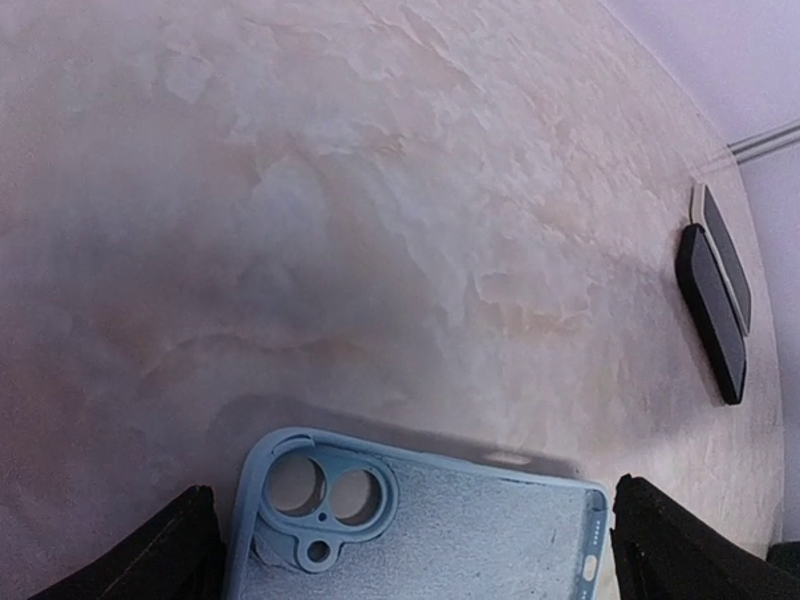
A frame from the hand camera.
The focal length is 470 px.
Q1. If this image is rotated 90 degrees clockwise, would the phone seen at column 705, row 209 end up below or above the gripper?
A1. below

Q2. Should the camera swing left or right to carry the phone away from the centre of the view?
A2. left

